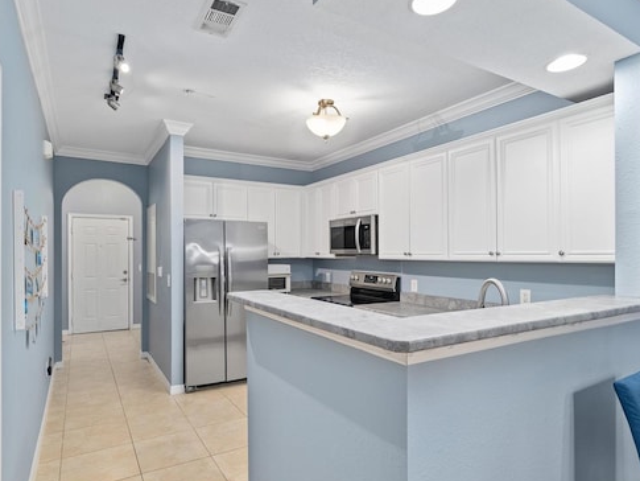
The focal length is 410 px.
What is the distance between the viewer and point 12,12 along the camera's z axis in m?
1.83

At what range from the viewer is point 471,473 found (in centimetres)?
129

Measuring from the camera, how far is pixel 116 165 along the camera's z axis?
499cm

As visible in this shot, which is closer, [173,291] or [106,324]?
[173,291]

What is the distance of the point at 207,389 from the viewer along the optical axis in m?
4.17

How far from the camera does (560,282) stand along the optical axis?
295 centimetres

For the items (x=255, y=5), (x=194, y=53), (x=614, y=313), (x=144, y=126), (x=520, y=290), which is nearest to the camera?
(x=614, y=313)

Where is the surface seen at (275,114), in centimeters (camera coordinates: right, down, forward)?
(-41, -112, 369)

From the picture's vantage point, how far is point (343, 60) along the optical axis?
271cm

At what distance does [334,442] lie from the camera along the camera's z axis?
1462 millimetres

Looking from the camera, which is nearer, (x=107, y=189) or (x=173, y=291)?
(x=173, y=291)

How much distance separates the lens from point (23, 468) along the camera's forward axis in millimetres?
2020

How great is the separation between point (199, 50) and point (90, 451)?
282cm

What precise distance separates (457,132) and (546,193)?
119cm

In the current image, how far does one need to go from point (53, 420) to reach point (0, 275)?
256 cm

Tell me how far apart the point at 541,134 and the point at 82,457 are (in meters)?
3.73

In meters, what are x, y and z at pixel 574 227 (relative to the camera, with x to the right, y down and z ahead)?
(1.50, -0.07, 2.57)

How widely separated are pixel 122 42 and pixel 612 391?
303 centimetres

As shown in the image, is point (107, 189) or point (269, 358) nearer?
point (269, 358)

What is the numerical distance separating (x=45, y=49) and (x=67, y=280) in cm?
531

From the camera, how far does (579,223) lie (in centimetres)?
254

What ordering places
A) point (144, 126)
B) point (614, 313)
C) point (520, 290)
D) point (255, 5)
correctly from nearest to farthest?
point (614, 313), point (255, 5), point (520, 290), point (144, 126)

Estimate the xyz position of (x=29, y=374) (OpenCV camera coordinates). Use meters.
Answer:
(-1.73, 0.80, 2.31)
